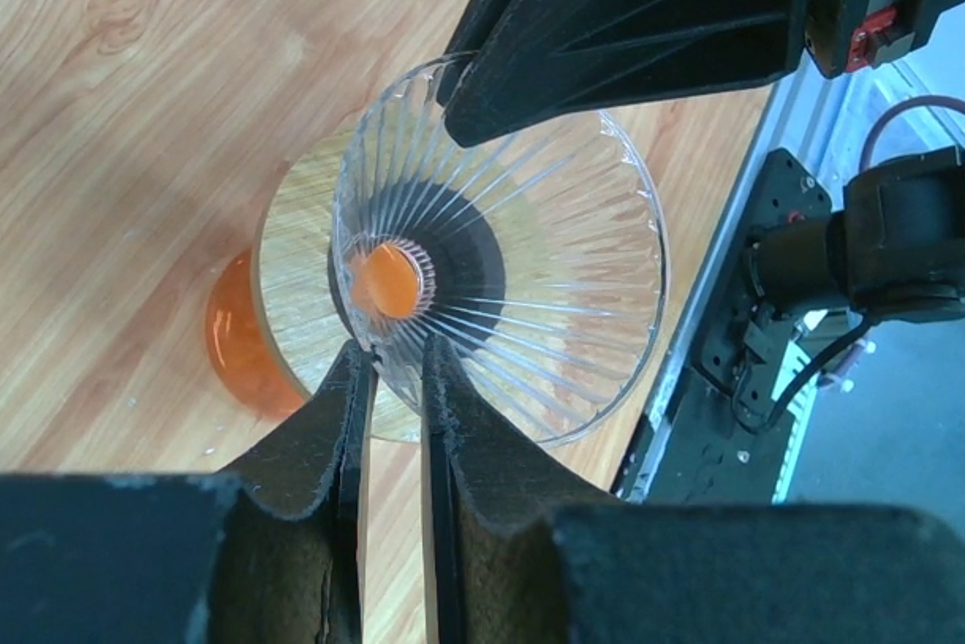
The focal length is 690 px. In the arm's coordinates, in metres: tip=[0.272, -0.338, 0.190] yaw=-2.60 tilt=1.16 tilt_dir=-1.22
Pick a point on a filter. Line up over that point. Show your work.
Filter: at (500, 241)
Where the gripper would land: (234, 390)
Error right in the picture ≈ 0.047 m
Error up in the picture ≈ 0.038 m
Picture right, in the arm's axes = (cos(yaw), sin(yaw)) = (cos(-2.60), sin(-2.60)) = (-0.857, -0.516)
Picture up, in the arm's axes = (-sin(yaw), cos(yaw)) = (0.516, -0.857)
Move = error right × picture right + error up × picture up = 0.047 × (-0.857, -0.516) + 0.038 × (0.516, -0.857) = (-0.021, -0.057) m
New position = tip + move = (0.272, -0.338) + (-0.021, -0.057) = (0.251, -0.395) m
Distance to move = √((-0.021)² + (-0.057)²) = 0.061 m
Lined up to begin with (within 0.02 m)? 0.061 ≥ 0.02, so no
